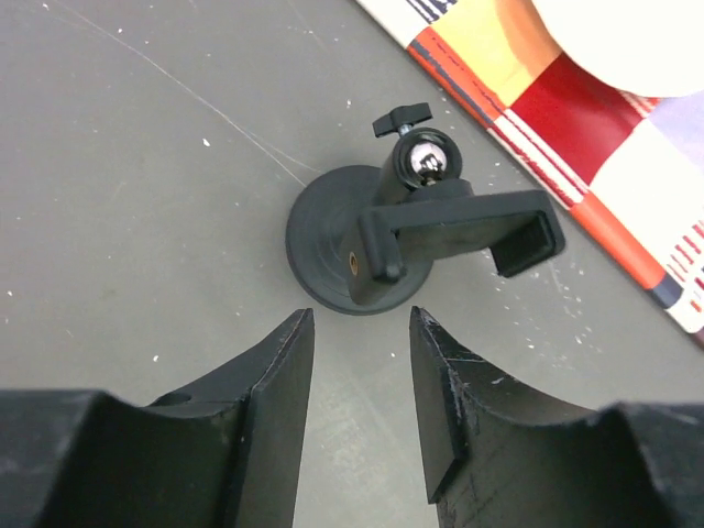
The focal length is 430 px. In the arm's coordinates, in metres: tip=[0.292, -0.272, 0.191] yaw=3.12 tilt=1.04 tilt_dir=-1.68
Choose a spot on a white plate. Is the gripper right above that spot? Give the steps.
White plate: at (641, 46)
Spot straight below the gripper: (329, 329)
Gap right in the image ≈ 0.257 m
Gap up in the image ≈ 0.234 m
Image right, in the arm's axes = (cos(yaw), sin(yaw)) = (cos(3.12), sin(3.12)) = (-1.000, 0.022)
Image up, in the arm's axes = (-sin(yaw), cos(yaw)) = (-0.022, -1.000)
Move = gap right × image right + gap up × image up = 0.257 × (-1.000, 0.022) + 0.234 × (-0.022, -1.000) = (-0.262, -0.228) m
Target = tip + move = (0.292, -0.272) + (-0.262, -0.228) = (0.030, -0.500) m
Length of the move = √((-0.262)² + (-0.228)²) = 0.347 m
Lined up (within 0.02 m)? 0.347 ≥ 0.02, so no
